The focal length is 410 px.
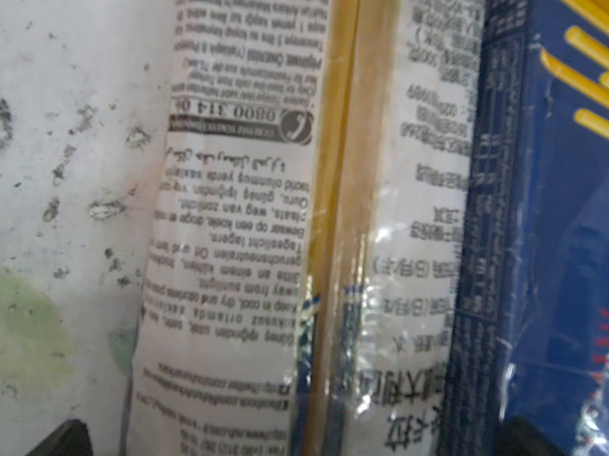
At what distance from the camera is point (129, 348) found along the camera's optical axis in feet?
0.370

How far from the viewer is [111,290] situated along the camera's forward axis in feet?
0.365

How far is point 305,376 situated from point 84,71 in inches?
3.62

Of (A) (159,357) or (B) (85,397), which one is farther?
(B) (85,397)

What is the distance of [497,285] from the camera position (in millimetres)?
100

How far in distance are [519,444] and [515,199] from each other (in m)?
0.051

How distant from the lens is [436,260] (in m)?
0.095

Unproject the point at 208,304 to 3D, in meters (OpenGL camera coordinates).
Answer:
(-0.020, -0.014, -0.085)

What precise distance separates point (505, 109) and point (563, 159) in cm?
1.7

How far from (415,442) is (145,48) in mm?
114

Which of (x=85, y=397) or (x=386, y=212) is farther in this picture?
(x=85, y=397)

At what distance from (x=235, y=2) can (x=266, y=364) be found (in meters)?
0.070

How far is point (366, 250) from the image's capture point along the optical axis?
88 millimetres

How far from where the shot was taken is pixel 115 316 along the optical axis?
0.367ft

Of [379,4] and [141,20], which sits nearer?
[379,4]

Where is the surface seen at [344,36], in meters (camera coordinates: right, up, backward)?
(0.008, 0.037, -0.085)

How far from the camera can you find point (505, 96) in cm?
10.0

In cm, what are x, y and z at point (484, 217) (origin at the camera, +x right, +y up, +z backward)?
(4.4, 0.3, -10.2)

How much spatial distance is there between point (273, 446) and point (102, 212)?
0.230 feet

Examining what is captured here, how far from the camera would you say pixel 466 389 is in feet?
0.341

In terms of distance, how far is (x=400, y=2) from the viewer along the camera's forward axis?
0.286ft
